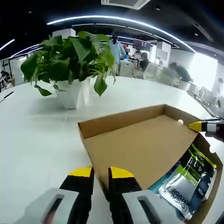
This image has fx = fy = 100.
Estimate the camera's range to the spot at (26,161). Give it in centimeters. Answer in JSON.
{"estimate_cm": 16}
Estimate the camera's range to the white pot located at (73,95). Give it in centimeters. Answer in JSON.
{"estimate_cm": 33}
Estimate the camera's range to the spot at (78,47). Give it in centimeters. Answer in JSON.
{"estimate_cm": 19}
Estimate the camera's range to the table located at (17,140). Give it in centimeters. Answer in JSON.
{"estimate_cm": 20}
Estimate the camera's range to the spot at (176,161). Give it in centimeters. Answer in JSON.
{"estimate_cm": 13}
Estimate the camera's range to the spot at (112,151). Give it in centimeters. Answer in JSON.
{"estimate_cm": 16}
